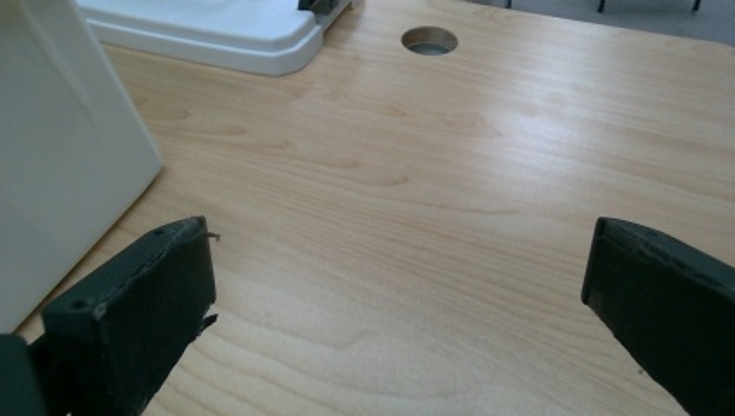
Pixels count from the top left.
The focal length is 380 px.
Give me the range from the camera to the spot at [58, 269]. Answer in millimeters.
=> Relative to the camera, the spot at [58, 269] sits at a depth of 182 mm.
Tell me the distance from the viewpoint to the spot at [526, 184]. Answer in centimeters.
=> Seen from the camera, the spot at [526, 184] lies at a depth of 22.4 cm.
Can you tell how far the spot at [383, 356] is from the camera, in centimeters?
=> The z-distance from the camera to the spot at [383, 356] is 16.5 cm.
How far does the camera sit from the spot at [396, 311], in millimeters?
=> The spot at [396, 311] sits 178 mm from the camera.
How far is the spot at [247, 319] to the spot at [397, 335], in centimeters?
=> Taking depth into account, the spot at [247, 319] and the spot at [397, 335] are 7.0 cm apart.
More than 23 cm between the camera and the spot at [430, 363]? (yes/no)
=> No
